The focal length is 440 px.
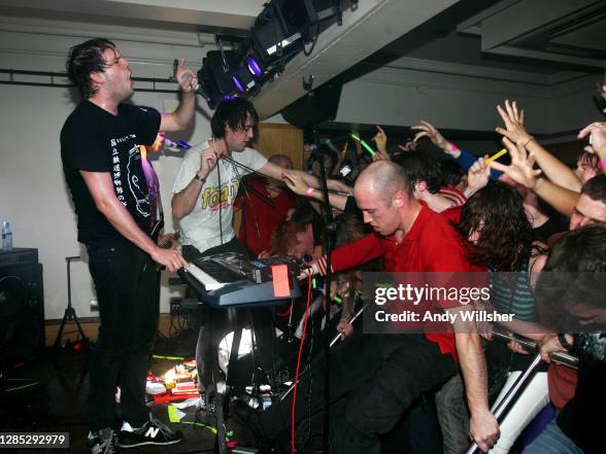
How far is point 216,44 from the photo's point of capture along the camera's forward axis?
4682 millimetres

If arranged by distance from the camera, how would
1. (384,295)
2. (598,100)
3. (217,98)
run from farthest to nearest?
1. (598,100)
2. (217,98)
3. (384,295)

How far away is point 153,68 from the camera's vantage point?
5028mm

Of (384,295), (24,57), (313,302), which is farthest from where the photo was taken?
(24,57)

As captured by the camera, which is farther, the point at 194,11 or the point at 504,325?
the point at 194,11

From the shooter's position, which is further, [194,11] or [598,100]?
[598,100]

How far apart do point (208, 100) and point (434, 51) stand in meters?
3.28

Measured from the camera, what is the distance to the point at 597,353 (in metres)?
1.35

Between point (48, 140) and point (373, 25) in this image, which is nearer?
point (373, 25)

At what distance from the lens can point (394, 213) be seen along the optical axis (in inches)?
78.4

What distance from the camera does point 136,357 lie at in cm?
246

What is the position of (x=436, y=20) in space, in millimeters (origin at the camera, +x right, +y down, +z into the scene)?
(1333, -2069, 4424)

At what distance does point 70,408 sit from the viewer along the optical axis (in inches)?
123

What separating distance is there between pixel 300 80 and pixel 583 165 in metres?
2.15

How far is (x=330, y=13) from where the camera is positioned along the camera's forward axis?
254 centimetres

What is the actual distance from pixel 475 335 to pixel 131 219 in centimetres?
157

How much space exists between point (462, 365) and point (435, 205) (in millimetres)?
1345

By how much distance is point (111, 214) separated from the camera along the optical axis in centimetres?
206

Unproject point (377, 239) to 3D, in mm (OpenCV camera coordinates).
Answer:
(405, 67, 2400)

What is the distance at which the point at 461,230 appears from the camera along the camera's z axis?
2069mm

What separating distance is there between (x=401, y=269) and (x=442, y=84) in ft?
17.4

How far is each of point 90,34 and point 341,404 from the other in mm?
4435

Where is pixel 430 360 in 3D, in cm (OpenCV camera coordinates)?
(54, 56, 187)
